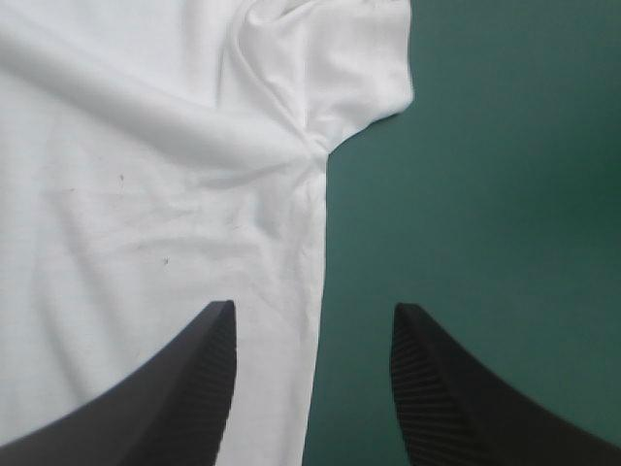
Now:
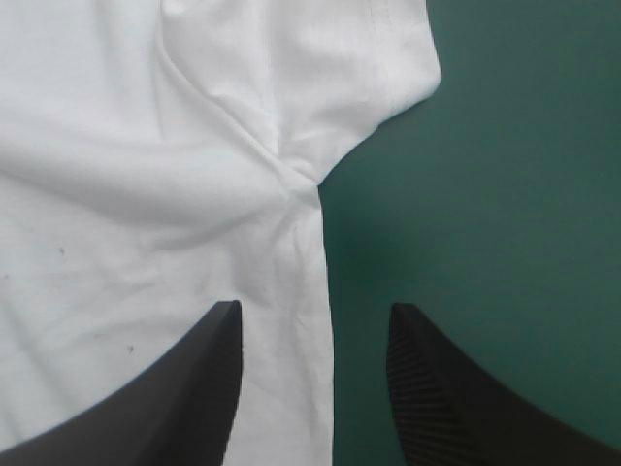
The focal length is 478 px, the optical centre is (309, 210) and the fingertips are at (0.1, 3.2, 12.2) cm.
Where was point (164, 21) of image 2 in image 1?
[246, 28]
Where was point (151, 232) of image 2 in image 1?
[197, 172]
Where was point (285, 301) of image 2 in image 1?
[293, 235]
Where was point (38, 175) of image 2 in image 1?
[114, 117]
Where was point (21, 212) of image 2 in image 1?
[94, 142]
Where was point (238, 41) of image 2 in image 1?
[290, 51]
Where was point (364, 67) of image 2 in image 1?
[367, 82]
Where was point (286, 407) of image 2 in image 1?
[283, 317]
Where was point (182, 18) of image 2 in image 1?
[258, 29]
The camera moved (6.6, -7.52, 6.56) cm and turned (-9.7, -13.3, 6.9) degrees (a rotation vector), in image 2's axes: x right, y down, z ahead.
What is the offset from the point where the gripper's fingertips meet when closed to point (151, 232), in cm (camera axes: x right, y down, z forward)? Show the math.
Same point in image 1: (197, 172)
Lens distortion: small
Without the rotation = (197, 172) rotated by (9.7, 13.3, -6.9) degrees = (300, 98)
Shift in x = 300 - 151 = 149 px
Pixels from centre = 300 - 309 = -9 px
Depth = (focal length * move right - pixels from centre * move ahead) / shift = (478 * 6.6 - (-9) * 6.56) / 149 = (3154.8 - (-59.04)) / 149 = 3213.84 / 149 = 21.6 cm
Right of the camera = (x - centre x) * depth / focal length = (151 - 309) * 21.6 / 478 = -7.1 cm
Down from the camera = (y - centre y) * depth / focal length = (232 - 210) * 21.6 / 478 = 1.0 cm
Offset = (right, down, depth) - fingertips = (-7.1, 1.0, 21.6) - (0.1, 3.2, 12.2) = (-7.2, -2.2, 9.4) cm
Between the fingers? no
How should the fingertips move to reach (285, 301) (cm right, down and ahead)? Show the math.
Same point in image 1: (293, 235)
Lens distortion: small
Without the rotation = (293, 235) rotated by (9.7, 13.3, -6.9) degrees = (404, 148)
Shift in y = 148 - 301 = -153 px
Pixels from centre = 148 - 210 = -62 px
Depth = (focal length * move down - pixels from centre * move ahead) / shift = (478 * (-7.52) - (-62) * 6.56) / (-153) = (-3594.56 - (-406.72)) / (-153) = -3187.84 / (-153) = 20.8 cm
Right of the camera = (x - centre x) * depth / focal length = (285 - 309) * 20.8 / 478 = -1.0 cm
Down from the camera = (y - centre y) * depth / focal length = (301 - 210) * 20.8 / 478 = 4.0 cm
Offset = (right, down, depth) - fingertips = (-1.0, 4.0, 20.8) - (0.1, 3.2, 12.2) = (-1.1, 0.8, 8.6) cm
Between the fingers? no
